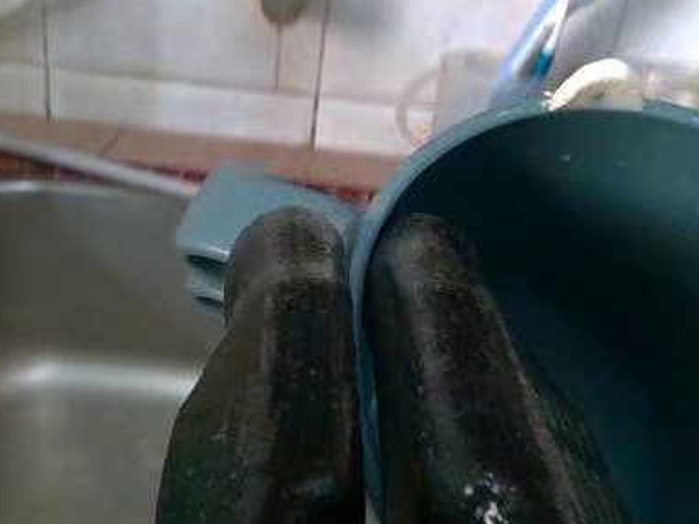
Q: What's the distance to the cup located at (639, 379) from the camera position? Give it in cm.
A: 15.5
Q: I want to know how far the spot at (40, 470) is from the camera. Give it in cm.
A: 43.9
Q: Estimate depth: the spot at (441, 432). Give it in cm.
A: 6.3
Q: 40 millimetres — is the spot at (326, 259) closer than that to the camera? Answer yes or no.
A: no
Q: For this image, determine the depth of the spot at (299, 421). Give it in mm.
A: 62
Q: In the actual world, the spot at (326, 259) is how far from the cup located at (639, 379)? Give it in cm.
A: 9.7
